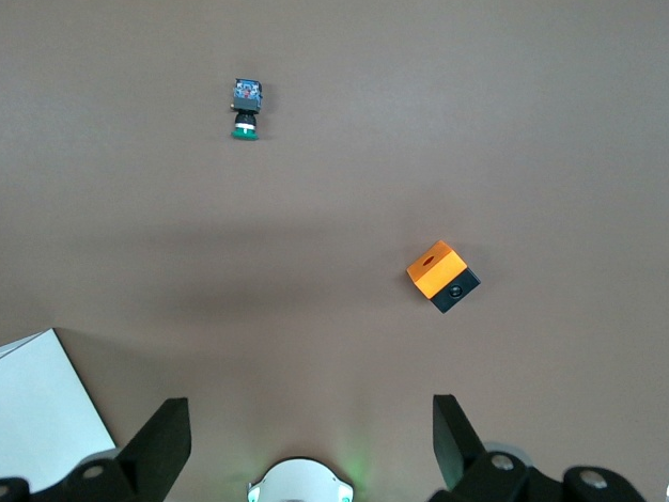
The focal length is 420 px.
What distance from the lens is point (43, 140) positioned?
24.42 inches

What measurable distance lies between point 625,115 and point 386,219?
1.256ft

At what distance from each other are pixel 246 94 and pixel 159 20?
0.533ft

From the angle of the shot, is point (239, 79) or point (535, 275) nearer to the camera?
point (239, 79)

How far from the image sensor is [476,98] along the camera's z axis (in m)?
0.598

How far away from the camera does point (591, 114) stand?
0.601 meters

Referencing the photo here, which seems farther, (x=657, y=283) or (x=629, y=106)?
(x=657, y=283)

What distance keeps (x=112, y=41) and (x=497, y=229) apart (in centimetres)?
63.1

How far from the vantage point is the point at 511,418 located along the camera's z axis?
0.720 m

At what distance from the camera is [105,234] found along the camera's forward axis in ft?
2.141

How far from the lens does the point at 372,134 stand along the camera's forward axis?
0.612m

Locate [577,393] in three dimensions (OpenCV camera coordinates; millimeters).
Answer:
(423, 248, 707)

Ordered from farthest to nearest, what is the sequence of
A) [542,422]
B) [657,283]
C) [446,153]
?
[542,422]
[657,283]
[446,153]

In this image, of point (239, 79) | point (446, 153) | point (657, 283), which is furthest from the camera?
point (657, 283)

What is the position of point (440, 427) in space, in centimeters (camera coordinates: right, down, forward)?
(3.7, 6.1, 14.2)

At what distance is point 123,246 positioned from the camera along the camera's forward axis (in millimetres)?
656

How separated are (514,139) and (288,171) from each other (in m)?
0.342

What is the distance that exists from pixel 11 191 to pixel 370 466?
752mm

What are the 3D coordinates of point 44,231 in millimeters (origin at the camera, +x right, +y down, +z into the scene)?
(-458, -31, 652)

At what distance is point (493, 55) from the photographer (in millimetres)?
584

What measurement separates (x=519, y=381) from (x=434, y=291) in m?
0.271

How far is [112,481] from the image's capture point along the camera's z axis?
0.330 feet
